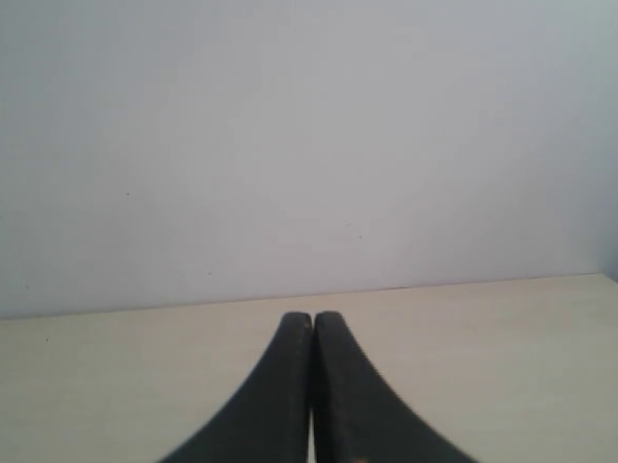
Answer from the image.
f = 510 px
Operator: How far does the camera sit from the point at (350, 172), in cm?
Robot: Maybe 67.0 cm.
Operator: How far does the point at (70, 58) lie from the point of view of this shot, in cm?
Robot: It's roughly 61.0 cm from the lens.
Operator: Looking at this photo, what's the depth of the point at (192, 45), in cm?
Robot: Looks like 60.9 cm.
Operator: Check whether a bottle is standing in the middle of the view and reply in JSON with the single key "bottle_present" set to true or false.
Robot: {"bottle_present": false}
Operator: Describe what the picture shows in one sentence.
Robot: Dark, pointed gripper fingers reach up from the bottom edge over a mostly bare beige surface, with a plain pale wall behind it and a bit of something orange at the bottom edge.
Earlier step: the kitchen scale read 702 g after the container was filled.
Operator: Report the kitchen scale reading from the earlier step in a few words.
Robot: 702 g
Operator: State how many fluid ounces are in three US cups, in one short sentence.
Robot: Three US cups contain 24 US fluid ounces.
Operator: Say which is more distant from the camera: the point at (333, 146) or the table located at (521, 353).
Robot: It would be the point at (333, 146).
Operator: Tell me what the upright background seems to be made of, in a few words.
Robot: Painted plaster or drywall
